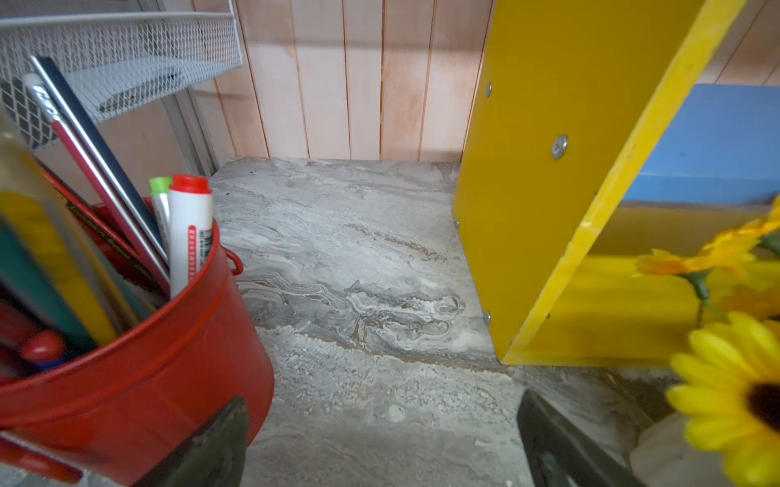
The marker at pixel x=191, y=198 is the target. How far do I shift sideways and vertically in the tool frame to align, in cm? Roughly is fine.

8 centimetres left, 6 centimetres up.

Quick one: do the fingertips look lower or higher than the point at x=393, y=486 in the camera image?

Higher.

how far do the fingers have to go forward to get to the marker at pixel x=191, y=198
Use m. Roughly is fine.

0.05 metres.

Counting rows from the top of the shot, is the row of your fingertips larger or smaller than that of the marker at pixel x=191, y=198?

Larger.

